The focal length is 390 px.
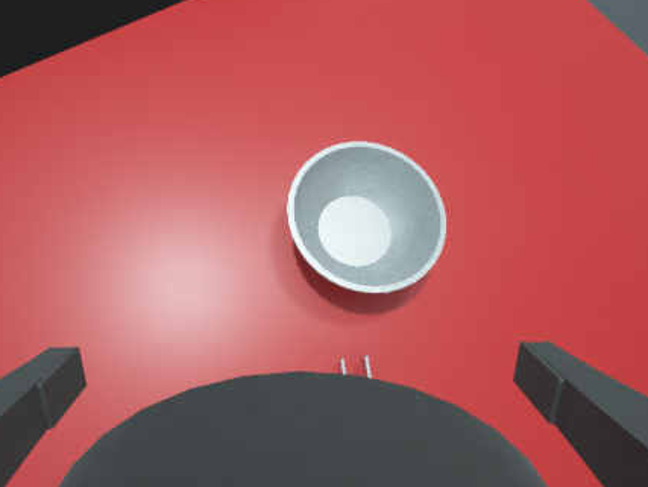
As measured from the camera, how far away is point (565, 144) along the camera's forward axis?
0.289m

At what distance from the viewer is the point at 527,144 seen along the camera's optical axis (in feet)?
0.927

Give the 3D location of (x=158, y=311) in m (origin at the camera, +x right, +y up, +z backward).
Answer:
(-0.089, -0.036, -0.200)

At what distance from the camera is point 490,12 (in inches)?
12.54

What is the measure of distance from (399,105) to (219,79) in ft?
0.403

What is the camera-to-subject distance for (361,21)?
0.291 m

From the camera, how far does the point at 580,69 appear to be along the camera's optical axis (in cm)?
31.6

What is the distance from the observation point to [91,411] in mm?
180

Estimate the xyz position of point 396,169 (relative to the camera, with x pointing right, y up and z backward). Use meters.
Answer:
(0.040, 0.043, -0.229)

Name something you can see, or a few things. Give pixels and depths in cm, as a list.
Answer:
- bowl (366, 217): 23.7 cm

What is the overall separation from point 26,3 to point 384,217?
1.538ft

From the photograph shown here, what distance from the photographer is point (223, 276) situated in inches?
8.37

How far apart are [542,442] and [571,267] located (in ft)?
0.347

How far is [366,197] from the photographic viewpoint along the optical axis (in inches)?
9.46
